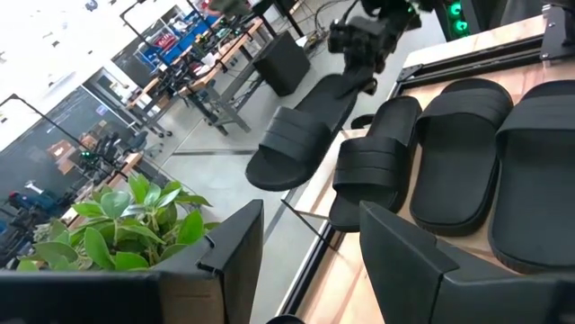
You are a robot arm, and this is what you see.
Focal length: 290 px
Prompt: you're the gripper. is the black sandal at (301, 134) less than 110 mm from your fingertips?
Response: No

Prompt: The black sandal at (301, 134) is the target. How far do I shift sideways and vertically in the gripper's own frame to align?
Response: 4 mm right, then 34 mm down

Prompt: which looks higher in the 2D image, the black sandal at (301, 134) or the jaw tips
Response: The black sandal at (301, 134)

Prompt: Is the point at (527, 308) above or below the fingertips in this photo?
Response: Below

